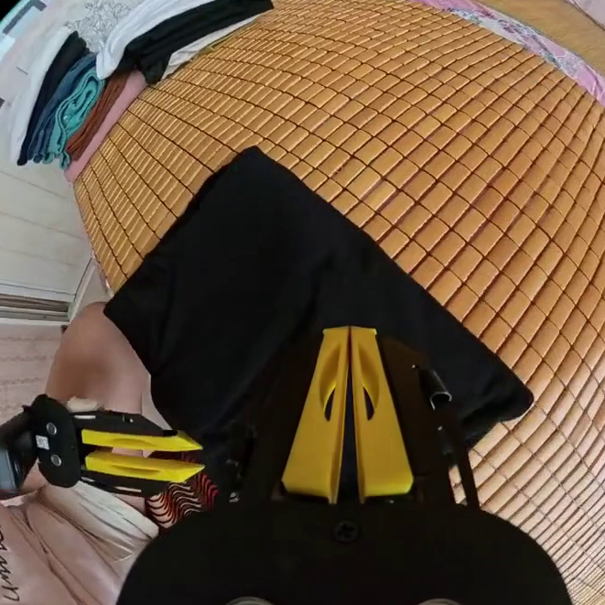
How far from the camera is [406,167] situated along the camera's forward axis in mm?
244

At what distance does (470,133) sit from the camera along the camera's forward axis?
22.6 centimetres

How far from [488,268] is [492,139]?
170 mm

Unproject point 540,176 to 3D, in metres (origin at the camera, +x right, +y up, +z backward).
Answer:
(0.264, 0.159, -0.193)

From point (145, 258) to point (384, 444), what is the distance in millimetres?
364

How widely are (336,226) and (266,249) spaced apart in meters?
0.073

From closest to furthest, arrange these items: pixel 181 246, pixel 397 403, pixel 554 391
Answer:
pixel 397 403
pixel 554 391
pixel 181 246

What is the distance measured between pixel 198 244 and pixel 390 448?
0.943 ft

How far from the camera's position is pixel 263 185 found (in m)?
0.271

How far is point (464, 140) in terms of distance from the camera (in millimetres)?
227

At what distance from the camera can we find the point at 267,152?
288 mm

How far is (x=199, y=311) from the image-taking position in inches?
10.90

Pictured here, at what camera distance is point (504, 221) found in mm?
206

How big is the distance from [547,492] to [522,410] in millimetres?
133

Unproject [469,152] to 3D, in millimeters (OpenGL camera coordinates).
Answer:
(180, 178, -224)

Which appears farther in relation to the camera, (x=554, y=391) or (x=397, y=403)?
(x=554, y=391)

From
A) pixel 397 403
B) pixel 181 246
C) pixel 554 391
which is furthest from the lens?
pixel 181 246

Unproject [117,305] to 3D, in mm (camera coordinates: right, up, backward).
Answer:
(-268, 2, -325)

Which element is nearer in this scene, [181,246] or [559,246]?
[559,246]

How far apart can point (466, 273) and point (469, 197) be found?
0.281 feet

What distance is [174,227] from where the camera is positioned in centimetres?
31.2

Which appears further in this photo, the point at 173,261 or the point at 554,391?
the point at 173,261

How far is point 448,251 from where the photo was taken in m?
0.221
